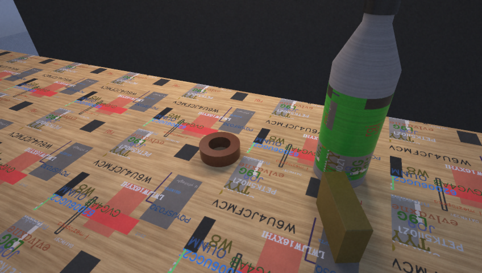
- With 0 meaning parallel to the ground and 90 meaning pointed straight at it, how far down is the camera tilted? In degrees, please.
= 36
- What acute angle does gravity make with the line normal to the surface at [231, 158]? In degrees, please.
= 90
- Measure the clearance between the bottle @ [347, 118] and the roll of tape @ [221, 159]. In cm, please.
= 10
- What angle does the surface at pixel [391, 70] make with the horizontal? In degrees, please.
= 64
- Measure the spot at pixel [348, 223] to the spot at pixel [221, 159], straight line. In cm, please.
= 18
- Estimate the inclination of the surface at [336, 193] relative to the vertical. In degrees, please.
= 90
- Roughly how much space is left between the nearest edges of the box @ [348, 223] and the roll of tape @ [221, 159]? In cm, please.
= 12
